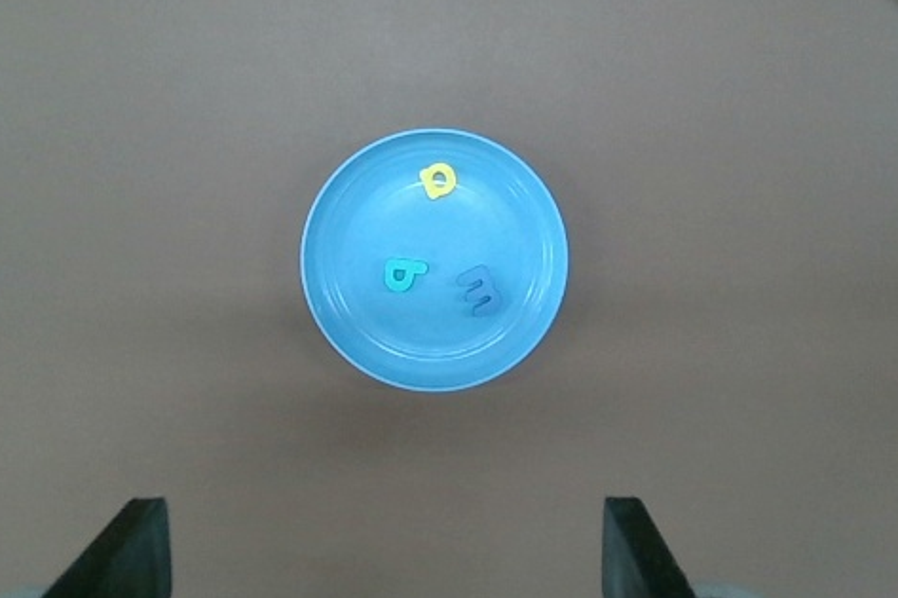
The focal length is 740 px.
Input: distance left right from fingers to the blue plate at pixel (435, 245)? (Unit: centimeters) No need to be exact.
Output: 1 right
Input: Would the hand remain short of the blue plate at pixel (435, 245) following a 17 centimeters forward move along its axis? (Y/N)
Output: Y
